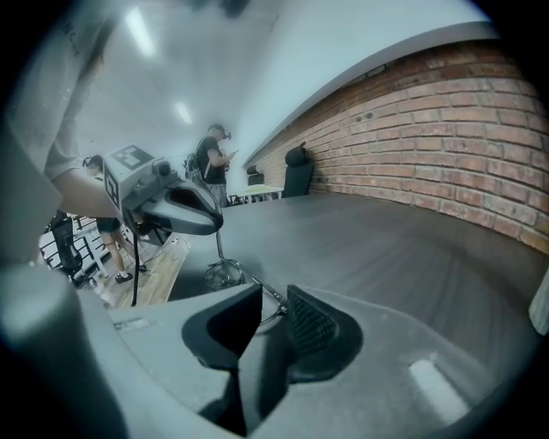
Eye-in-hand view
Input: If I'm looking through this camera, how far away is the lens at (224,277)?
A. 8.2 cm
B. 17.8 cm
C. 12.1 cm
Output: B. 17.8 cm
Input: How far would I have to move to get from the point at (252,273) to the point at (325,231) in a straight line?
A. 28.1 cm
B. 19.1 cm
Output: B. 19.1 cm
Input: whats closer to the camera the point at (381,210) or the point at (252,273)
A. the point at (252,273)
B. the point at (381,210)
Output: A. the point at (252,273)
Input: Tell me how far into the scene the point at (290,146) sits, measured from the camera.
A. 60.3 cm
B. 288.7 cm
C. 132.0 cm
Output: C. 132.0 cm
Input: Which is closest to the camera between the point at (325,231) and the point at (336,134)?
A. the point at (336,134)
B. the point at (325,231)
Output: B. the point at (325,231)
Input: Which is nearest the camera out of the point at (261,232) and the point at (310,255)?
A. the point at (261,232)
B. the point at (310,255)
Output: B. the point at (310,255)
